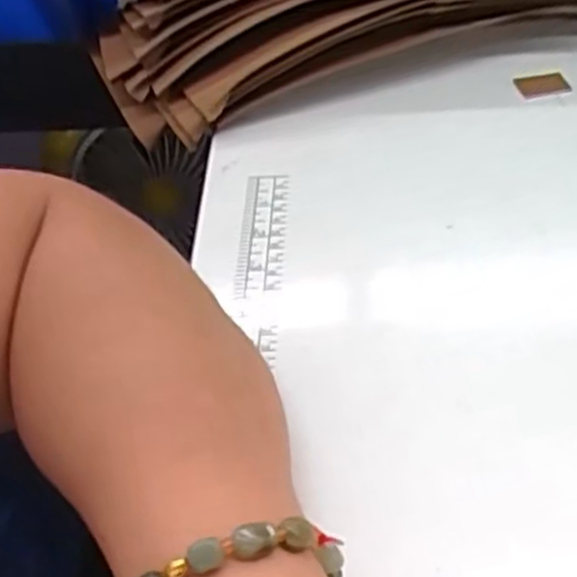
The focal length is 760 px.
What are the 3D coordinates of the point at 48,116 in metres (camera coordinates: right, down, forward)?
(-0.168, -0.120, 0.612)

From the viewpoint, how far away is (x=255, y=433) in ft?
0.851

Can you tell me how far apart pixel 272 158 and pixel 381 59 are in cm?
9.6

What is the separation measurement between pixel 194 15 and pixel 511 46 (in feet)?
0.664

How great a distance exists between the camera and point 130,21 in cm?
51.1

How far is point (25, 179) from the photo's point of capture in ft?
1.060

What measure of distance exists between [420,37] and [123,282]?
0.961 ft

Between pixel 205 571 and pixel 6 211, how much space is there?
0.164 m

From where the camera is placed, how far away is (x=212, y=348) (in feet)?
0.911

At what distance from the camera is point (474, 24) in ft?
1.670

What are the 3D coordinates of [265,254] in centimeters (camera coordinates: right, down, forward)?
(-0.9, -1.5, 39.9)

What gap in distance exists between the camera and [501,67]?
499 mm

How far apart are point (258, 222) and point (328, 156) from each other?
0.266ft

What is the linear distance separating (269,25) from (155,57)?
69 millimetres

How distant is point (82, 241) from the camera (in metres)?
0.303

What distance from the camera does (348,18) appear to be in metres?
0.483

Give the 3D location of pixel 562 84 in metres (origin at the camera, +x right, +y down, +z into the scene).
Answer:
(0.177, -0.128, 0.487)

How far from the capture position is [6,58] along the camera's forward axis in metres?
0.580
